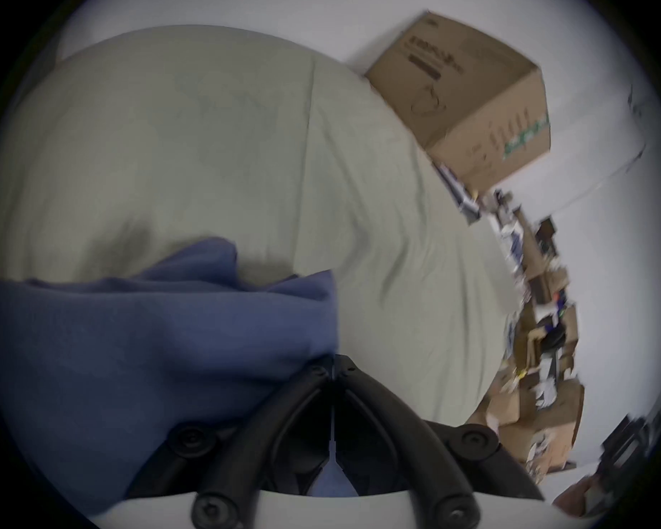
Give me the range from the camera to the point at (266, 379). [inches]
Roughly 4in.

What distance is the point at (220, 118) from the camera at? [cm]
Depth: 14cm.

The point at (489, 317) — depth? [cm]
Around 35cm.

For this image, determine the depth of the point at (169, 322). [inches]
About 3in from the camera.

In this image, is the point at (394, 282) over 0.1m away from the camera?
yes

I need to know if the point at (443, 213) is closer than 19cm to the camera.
no

